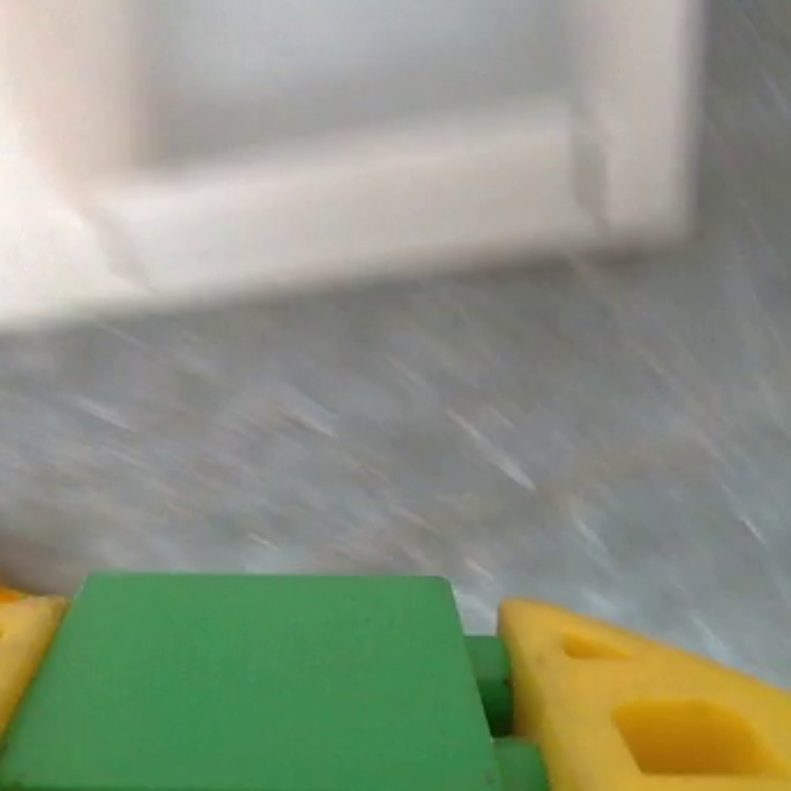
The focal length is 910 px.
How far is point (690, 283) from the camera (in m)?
0.189
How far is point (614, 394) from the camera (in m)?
0.192
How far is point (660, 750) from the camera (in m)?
0.069
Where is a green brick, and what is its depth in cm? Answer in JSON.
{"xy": [255, 722], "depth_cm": 7.0}
